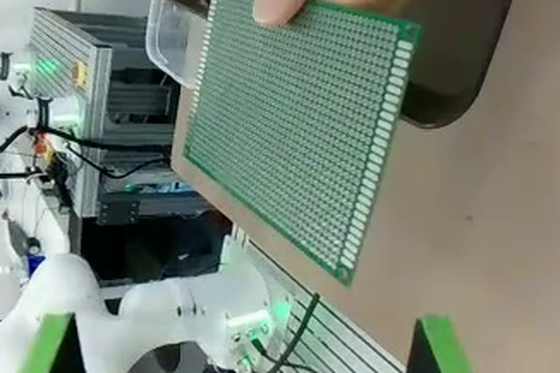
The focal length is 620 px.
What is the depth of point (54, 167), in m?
2.098
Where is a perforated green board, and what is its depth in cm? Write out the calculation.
Location: (294, 110)
Edges: (263, 218), (319, 3)
Apparent size = √((319 − 263)² + (218 − 3)²) = 222 px
True size ≈ 8.5 cm
Depth = focal length × true size ÷ apparent size = 620 × 8.5 ÷ 222 = 23.7 cm
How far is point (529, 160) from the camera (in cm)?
49.6
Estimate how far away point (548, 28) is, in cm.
47.3
